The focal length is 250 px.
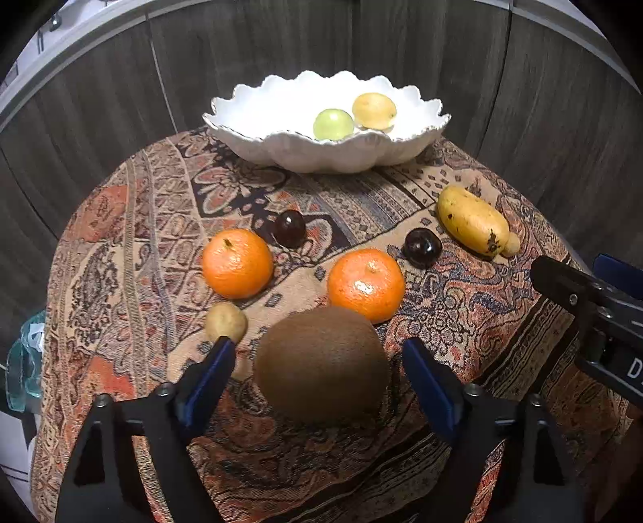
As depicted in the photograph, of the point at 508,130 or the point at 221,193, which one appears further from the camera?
the point at 508,130

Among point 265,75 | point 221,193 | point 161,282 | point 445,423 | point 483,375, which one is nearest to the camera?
point 445,423

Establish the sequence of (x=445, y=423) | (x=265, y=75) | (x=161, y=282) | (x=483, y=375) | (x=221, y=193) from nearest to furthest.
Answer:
(x=445, y=423)
(x=483, y=375)
(x=161, y=282)
(x=221, y=193)
(x=265, y=75)

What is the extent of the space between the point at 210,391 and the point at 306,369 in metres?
0.04

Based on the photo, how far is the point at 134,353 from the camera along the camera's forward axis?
134mm

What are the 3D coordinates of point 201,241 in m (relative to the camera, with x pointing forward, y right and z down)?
(0.189, -0.098, -0.026)

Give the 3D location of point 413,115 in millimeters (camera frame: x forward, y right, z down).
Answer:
(262, 125, -209)

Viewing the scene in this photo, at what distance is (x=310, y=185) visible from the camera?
9.01 inches

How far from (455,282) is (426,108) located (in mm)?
235

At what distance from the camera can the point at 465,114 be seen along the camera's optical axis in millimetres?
308

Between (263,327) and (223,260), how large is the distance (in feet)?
0.15

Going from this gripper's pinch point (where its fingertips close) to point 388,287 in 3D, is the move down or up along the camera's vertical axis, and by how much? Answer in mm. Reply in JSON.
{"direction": "up", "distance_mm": 27}

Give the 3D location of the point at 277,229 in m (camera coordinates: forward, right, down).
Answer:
(0.176, -0.030, -0.032)

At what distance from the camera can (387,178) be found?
0.23 meters

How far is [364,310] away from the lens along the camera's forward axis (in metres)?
0.13

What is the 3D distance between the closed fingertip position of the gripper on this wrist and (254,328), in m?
0.04

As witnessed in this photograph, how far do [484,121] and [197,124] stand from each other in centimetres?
54.8

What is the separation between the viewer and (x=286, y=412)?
9.7 centimetres

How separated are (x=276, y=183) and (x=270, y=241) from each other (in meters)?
0.08

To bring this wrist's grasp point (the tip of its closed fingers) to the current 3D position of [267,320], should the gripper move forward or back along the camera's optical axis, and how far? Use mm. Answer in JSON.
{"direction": "forward", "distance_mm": 20}

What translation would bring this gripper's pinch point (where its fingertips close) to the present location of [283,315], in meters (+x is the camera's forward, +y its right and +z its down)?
(0.022, -0.022, -0.008)

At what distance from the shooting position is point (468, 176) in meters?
0.22

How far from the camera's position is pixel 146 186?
0.25m

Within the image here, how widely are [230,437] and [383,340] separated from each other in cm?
10.6

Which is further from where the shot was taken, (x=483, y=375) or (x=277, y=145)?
(x=277, y=145)

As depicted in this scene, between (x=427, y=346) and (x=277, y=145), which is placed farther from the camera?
(x=277, y=145)

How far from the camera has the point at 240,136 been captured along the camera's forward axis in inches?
6.88
